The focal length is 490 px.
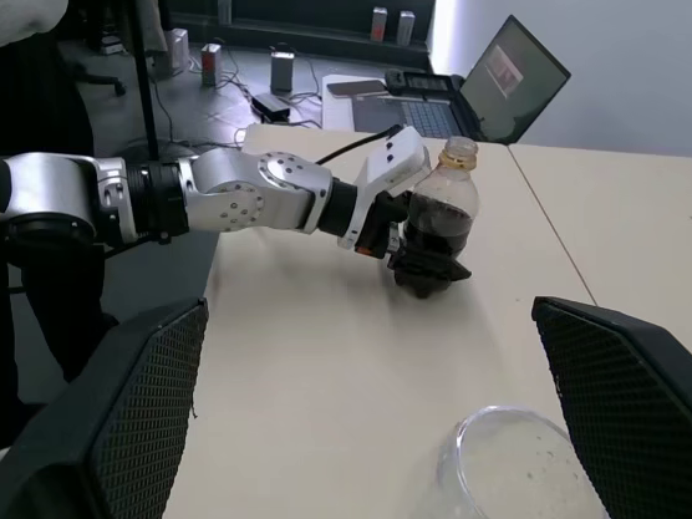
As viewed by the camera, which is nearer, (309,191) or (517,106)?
(309,191)

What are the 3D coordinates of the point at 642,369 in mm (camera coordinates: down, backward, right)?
(16, -72, 43)

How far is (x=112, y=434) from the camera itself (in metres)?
0.060

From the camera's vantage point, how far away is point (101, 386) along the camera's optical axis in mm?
64

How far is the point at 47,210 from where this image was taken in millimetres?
314

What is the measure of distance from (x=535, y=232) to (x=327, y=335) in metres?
0.286

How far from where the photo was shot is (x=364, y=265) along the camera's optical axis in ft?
1.603

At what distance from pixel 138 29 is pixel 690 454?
146.5 centimetres

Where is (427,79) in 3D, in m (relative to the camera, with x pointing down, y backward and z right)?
(-0.388, -1.069, 0.174)

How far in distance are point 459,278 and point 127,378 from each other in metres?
0.410

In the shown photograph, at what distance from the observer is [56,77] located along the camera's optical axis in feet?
1.918

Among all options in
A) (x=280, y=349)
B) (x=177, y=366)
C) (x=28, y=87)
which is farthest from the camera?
(x=28, y=87)

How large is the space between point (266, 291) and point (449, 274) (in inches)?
6.51

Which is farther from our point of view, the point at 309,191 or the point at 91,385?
the point at 309,191

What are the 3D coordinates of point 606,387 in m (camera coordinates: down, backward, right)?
(0.021, -0.081, 0.042)

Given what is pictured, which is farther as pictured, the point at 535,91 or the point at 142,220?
the point at 535,91

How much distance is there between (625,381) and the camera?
3.00 inches

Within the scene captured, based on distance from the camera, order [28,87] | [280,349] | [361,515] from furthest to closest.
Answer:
[28,87], [280,349], [361,515]

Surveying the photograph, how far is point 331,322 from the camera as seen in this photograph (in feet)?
1.419

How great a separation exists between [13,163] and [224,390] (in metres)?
0.217

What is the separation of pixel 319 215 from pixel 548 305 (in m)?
0.315

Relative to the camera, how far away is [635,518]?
7.5 centimetres

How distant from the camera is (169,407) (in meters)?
0.079
